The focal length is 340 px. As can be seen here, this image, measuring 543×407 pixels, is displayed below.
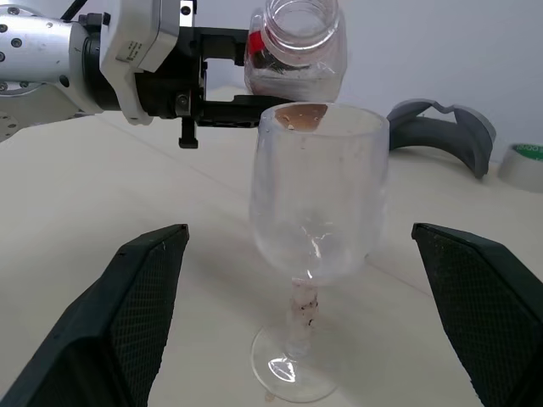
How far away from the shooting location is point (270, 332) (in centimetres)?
25.9

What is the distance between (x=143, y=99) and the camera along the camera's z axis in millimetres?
210

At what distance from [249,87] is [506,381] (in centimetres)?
18.7

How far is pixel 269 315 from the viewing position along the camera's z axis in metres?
0.27

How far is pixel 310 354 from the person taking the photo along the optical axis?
24.5cm

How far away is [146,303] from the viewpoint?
71 mm

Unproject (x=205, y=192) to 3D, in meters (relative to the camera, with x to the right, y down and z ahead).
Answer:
(-0.075, -0.010, 0.441)

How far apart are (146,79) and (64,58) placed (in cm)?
4.6

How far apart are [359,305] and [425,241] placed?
20.4 cm

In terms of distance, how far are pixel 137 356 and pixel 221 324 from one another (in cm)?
20.7

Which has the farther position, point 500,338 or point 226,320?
point 226,320

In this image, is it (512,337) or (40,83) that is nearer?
(512,337)

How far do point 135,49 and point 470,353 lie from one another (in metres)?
0.18

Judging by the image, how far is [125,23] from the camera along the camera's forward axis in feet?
0.50

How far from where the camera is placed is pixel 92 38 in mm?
204

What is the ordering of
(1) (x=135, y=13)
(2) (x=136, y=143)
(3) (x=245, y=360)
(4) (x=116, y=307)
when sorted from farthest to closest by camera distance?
(2) (x=136, y=143)
(3) (x=245, y=360)
(1) (x=135, y=13)
(4) (x=116, y=307)

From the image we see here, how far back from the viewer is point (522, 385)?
0.203 ft

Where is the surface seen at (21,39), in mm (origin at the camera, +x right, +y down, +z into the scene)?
(-137, -91, 193)

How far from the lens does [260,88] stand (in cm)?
20.2

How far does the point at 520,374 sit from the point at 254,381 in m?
0.20

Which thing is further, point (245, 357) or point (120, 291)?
point (245, 357)

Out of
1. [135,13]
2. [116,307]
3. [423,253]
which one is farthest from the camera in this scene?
[135,13]

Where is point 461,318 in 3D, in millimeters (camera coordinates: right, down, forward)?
(47, 28, 79)
